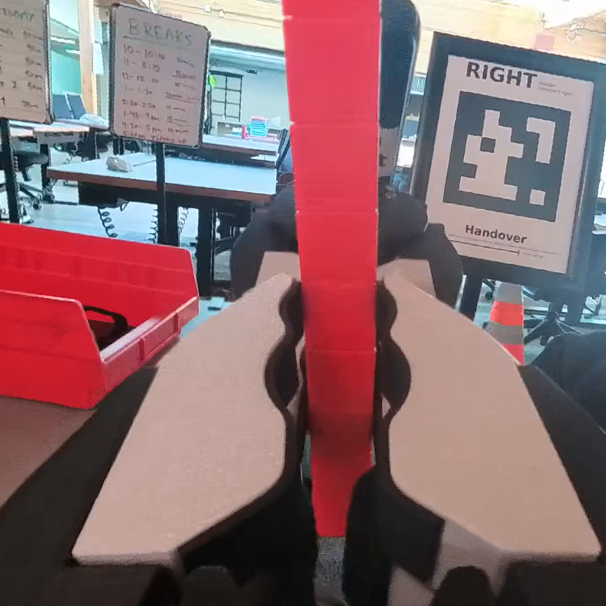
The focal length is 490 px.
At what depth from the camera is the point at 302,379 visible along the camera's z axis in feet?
0.447

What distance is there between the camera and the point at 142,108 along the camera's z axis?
1.448 metres

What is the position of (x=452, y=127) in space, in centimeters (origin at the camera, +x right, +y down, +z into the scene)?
(20.0, -22.6, 63.5)

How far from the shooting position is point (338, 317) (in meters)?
0.125

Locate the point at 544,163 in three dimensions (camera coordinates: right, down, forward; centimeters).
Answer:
(32.1, -18.1, 62.8)

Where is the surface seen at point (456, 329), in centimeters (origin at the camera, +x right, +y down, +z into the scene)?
(3.3, 0.6, 10.1)

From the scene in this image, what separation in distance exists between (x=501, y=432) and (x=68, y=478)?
2.62 inches

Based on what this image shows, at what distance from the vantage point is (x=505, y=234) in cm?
62.3

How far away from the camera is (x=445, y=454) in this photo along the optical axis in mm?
74

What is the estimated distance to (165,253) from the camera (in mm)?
597

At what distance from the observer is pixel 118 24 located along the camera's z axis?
4.429 feet

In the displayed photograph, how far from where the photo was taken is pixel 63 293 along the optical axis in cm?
62.6

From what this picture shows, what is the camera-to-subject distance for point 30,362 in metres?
0.425
